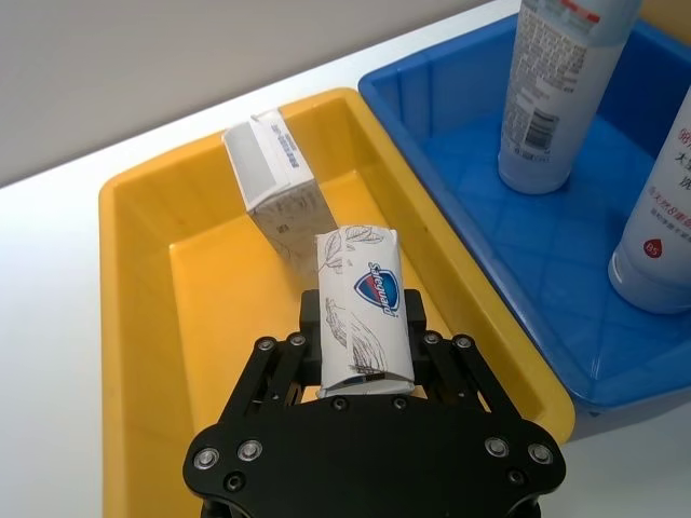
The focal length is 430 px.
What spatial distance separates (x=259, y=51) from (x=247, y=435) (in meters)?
0.36

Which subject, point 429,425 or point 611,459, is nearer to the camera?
point 429,425

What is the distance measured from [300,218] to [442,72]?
0.619ft

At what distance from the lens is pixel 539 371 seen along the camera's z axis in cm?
15.2

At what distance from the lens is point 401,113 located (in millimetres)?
309

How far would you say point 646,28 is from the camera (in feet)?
0.88

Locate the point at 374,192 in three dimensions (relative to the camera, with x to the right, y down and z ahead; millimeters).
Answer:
(21, -48, 307)

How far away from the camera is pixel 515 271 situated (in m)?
0.26

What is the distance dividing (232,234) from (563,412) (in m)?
0.24

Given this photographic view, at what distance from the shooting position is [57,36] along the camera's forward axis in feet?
1.01

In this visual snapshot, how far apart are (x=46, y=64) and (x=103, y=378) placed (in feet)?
0.87

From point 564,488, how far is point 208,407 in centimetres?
18.9

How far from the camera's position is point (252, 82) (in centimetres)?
40.2

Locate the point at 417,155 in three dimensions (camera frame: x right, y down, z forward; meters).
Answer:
(0.042, -0.059, 0.243)

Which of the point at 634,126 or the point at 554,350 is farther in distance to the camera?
the point at 634,126

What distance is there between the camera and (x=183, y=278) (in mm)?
300

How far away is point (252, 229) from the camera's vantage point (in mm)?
312

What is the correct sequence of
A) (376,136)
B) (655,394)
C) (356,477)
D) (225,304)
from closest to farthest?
(356,477)
(655,394)
(376,136)
(225,304)

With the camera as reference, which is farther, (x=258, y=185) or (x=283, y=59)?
(x=283, y=59)

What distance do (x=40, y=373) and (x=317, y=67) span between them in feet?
1.12

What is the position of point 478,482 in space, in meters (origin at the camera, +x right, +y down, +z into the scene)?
(0.030, 0.051, 0.095)

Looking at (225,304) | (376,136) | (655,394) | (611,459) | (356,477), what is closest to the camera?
(356,477)

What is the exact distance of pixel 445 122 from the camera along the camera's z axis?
32.8 centimetres
